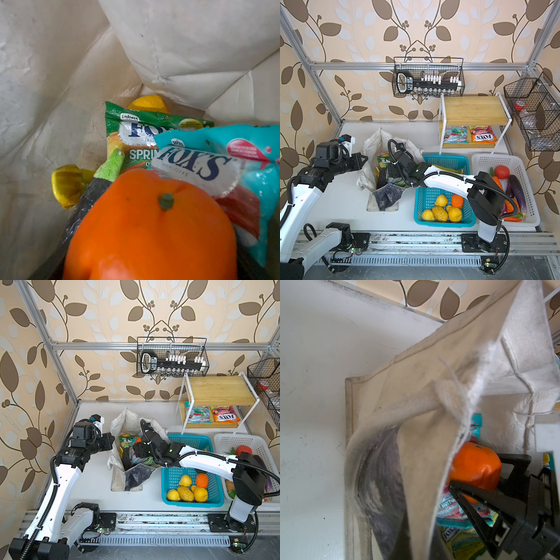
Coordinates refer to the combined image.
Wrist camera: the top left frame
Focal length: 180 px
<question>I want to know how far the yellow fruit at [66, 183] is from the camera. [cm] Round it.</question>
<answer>about 17 centimetres</answer>
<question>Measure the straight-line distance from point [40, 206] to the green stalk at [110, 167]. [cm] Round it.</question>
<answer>about 8 centimetres</answer>
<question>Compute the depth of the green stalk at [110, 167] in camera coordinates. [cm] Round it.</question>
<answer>about 17 centimetres</answer>
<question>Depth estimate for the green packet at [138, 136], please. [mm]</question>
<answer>about 201 millimetres</answer>
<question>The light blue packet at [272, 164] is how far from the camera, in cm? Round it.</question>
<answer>about 8 centimetres</answer>
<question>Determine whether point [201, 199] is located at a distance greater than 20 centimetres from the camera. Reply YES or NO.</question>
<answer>NO</answer>
